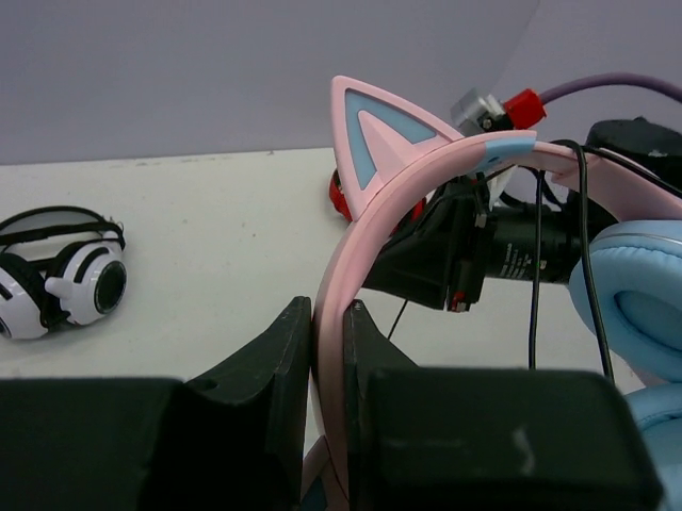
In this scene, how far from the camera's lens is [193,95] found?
662 mm

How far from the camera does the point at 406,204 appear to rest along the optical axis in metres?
0.14

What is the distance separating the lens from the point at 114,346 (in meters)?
0.50

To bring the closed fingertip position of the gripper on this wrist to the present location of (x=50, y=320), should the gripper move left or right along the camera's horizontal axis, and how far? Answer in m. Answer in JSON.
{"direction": "left", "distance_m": 0.308}

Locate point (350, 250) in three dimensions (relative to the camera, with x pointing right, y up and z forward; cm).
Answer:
(0.2, 0.3, 12.9)

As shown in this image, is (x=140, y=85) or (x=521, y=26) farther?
(x=521, y=26)

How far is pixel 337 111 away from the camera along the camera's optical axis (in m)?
0.14

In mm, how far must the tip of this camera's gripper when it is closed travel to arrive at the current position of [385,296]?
505

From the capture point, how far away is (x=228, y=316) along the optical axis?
561 mm

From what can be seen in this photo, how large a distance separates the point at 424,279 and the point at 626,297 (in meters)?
0.15

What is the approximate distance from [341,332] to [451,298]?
208mm

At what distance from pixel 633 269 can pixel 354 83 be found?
0.433 ft

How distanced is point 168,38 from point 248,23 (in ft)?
0.38

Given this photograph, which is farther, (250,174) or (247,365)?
(250,174)

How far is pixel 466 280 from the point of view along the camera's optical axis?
30.0cm

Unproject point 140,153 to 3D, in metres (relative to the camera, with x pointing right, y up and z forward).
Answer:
(-0.346, 0.182, 0.703)

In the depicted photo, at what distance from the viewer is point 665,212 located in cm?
16.9

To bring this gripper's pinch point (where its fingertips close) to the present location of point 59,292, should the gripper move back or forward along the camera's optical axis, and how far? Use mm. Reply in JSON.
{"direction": "forward", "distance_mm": 284}

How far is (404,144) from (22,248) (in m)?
0.55

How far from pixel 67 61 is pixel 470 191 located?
0.58 metres

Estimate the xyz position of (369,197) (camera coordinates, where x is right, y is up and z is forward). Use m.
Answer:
(0.008, 0.021, 0.136)

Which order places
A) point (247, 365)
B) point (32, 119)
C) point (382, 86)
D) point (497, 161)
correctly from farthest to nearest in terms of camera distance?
1. point (382, 86)
2. point (32, 119)
3. point (497, 161)
4. point (247, 365)

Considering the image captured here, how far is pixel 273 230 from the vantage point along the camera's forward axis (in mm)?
677

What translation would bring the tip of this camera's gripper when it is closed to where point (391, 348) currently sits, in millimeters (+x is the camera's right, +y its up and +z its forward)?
(17, -4, -54)

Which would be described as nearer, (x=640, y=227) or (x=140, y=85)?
(x=640, y=227)

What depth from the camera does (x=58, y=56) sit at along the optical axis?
55.0 centimetres

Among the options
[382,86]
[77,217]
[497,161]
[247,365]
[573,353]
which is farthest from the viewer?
[382,86]
